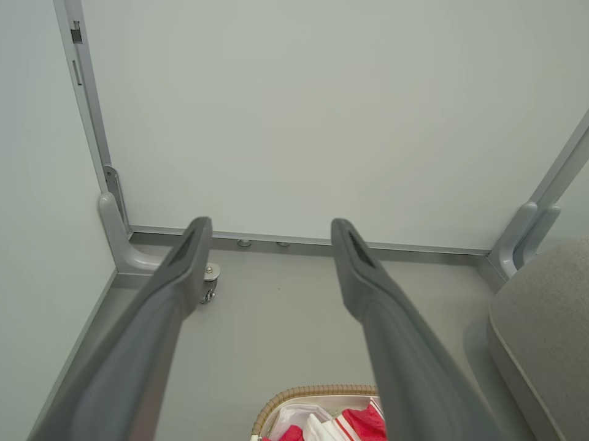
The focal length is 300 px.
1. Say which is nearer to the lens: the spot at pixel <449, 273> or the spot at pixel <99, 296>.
spot at pixel <99, 296>
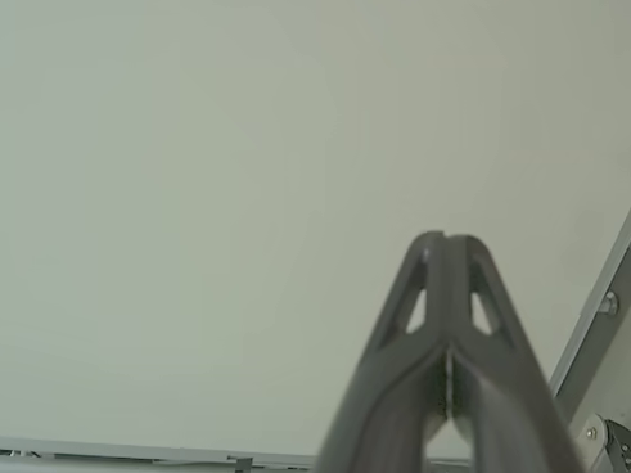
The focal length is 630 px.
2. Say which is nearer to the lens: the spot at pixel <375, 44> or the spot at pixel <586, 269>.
spot at pixel <375, 44>
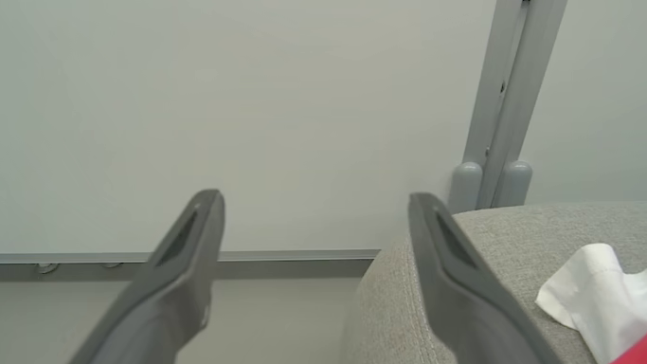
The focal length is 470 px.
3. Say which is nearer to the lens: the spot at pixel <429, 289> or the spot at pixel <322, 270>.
spot at pixel <429, 289>
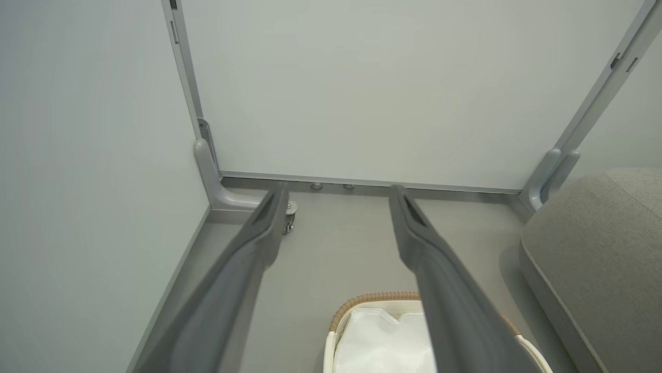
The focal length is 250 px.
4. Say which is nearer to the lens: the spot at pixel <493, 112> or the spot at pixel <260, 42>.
spot at pixel <260, 42>
